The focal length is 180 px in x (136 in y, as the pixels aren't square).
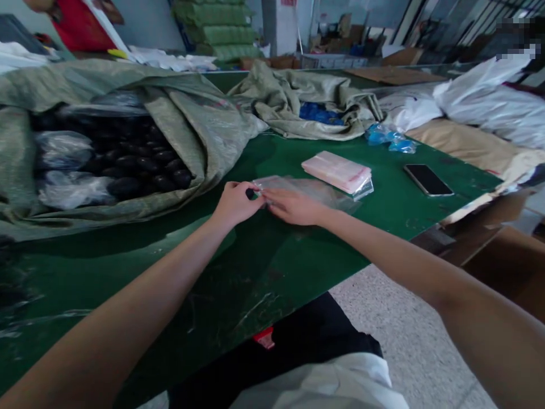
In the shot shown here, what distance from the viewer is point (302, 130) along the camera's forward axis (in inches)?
24.13

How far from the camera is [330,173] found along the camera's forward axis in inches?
17.06

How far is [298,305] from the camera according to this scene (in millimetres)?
274

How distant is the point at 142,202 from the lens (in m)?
0.374

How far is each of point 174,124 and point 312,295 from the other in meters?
0.576

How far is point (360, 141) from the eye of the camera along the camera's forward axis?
0.642m

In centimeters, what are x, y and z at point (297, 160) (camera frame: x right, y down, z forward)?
(8.3, -18.8, 56.4)

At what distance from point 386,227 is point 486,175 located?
50.3 cm

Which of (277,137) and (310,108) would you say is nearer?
(277,137)

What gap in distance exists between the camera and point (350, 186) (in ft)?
1.359

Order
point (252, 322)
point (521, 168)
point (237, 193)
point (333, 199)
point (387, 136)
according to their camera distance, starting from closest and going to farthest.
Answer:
point (252, 322) → point (237, 193) → point (333, 199) → point (387, 136) → point (521, 168)

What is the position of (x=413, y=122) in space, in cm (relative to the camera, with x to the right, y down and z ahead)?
(71.3, -55.7, 80.5)

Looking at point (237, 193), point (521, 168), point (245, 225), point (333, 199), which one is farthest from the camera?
point (521, 168)

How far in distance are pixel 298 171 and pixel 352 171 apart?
0.519 ft

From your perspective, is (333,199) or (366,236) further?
(333,199)

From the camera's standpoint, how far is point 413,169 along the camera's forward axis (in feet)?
1.612

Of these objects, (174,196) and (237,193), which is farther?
(174,196)

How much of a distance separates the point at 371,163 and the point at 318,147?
0.651ft

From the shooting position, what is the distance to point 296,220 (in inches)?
12.91

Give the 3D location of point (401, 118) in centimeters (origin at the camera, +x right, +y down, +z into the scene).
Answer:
(64.4, -57.4, 80.1)

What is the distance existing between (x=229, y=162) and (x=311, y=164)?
223 mm

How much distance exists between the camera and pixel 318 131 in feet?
1.987

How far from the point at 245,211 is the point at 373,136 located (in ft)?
2.096
